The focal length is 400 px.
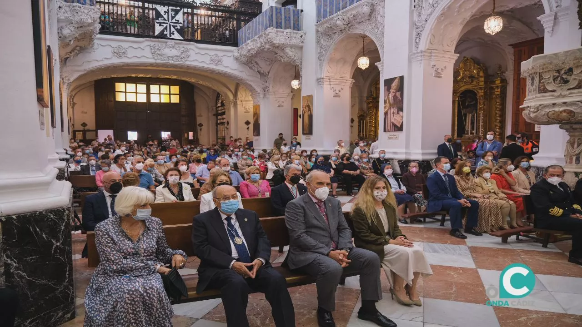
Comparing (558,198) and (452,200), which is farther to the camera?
(452,200)

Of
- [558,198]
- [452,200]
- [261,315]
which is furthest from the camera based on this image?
[452,200]

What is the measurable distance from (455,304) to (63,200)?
11.4 ft

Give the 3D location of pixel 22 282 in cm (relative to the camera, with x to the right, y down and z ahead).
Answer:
(-191, 85, 286)

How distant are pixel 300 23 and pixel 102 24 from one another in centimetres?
802

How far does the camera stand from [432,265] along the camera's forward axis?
4.78 meters

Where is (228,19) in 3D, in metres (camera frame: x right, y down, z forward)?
(-2.88, -6.58, 18.31)

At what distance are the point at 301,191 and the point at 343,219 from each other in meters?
1.69

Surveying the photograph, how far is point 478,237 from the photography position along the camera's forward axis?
6.12m

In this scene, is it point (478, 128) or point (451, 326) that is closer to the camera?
point (451, 326)

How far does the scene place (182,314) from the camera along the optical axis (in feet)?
11.5

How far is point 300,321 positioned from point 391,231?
129 centimetres

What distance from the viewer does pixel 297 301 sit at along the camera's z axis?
381cm

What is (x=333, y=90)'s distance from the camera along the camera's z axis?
1509 centimetres

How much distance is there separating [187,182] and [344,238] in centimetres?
411

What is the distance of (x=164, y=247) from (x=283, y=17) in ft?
45.8

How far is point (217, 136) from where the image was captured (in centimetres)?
2748

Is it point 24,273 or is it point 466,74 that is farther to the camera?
point 466,74

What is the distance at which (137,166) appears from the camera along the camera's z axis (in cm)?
723

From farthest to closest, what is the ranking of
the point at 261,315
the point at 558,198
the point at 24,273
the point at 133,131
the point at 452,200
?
the point at 133,131, the point at 452,200, the point at 558,198, the point at 261,315, the point at 24,273

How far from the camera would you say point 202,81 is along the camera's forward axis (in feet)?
74.9

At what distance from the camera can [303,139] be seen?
1625 cm

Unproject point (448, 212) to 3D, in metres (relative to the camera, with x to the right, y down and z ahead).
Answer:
(2.62, 0.82, 6.68)
